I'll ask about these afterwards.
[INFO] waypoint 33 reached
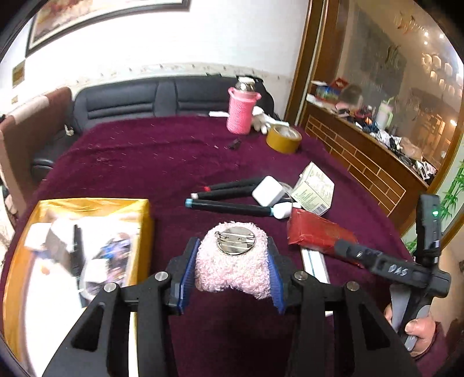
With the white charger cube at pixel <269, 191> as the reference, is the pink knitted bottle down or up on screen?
Up

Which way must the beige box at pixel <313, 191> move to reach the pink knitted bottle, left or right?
Left

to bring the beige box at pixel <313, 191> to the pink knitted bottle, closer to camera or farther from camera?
Farther

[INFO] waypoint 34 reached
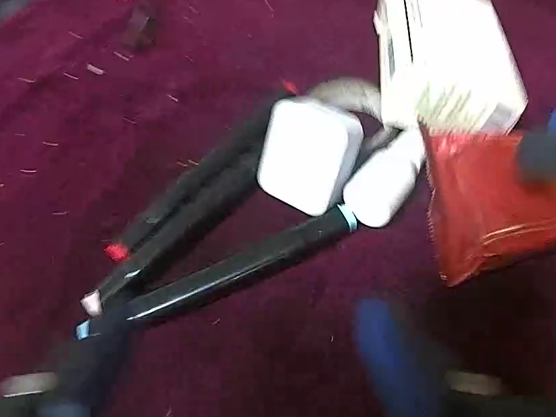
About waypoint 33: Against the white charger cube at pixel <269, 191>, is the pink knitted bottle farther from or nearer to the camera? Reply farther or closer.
Farther

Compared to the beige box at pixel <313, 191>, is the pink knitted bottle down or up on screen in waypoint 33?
Up

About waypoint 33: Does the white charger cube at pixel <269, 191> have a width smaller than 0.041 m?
No

